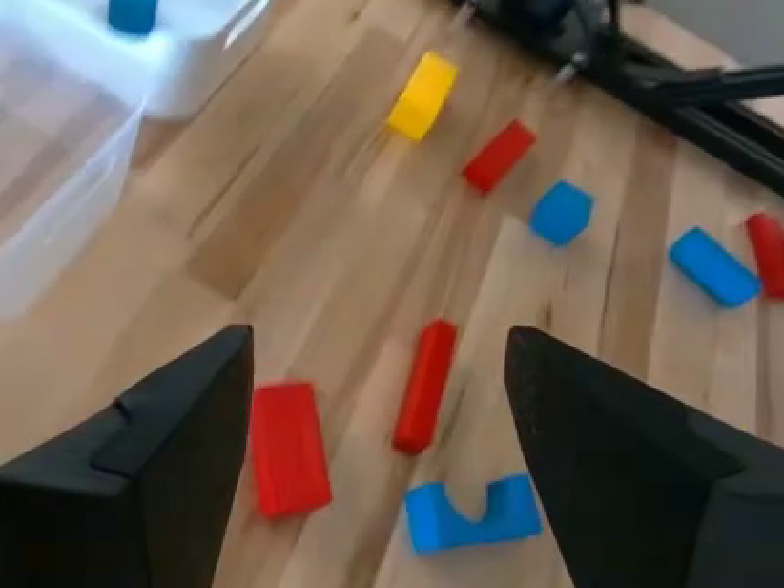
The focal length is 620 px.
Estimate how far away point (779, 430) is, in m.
0.432
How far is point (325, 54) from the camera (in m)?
0.482
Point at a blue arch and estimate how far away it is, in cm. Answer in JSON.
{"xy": [472, 533], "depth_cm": 30.3}
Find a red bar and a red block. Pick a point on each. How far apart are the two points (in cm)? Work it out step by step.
Red bar: at (430, 384), depth ≈ 34.2 cm
Red block: at (288, 445), depth ≈ 29.6 cm
Gap across the image ≈ 7.7 cm
Depth gap = 34.2 − 29.6 = 4.6 cm
Straight-line distance = √(gap across the image² + depth gap²) = √(7.7² + 4.6²) = 9.0 cm
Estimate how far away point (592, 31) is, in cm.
54.9
